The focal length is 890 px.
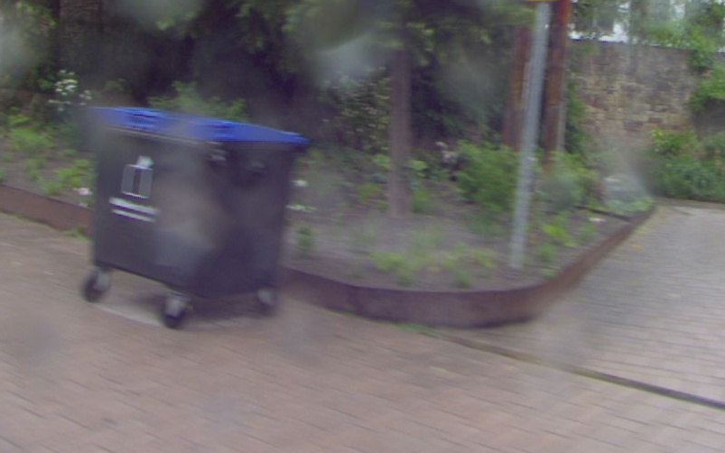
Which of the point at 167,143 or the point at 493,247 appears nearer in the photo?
the point at 167,143

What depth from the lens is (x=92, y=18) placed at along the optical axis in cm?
1908

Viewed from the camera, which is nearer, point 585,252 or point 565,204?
point 585,252

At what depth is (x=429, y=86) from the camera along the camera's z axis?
69.8 ft

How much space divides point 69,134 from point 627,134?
1985 centimetres

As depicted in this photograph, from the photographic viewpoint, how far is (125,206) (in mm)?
5950

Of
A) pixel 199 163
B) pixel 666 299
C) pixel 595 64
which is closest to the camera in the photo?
pixel 199 163

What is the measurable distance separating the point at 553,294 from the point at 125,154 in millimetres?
3509

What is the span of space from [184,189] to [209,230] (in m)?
0.29

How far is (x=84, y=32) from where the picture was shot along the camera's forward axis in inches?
728

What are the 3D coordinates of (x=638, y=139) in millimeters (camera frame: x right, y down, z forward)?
(9132, -2760, 28857)

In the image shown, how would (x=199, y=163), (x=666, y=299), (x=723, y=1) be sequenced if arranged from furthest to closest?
1. (x=723, y=1)
2. (x=666, y=299)
3. (x=199, y=163)

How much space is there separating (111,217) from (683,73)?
26041 millimetres

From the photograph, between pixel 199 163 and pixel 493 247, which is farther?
pixel 493 247

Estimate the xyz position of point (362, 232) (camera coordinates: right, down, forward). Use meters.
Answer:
(0.00, 0.05, 8.34)

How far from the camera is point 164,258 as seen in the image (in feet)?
18.8

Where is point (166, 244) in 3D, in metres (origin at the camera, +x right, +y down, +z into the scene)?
(-1.24, 0.10, 5.75)

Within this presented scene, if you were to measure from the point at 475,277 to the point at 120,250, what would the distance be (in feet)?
8.77

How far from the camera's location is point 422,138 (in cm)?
1963

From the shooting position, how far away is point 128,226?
593 centimetres

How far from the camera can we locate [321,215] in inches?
355

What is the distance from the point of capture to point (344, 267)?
22.9ft

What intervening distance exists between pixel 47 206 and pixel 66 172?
1639 mm
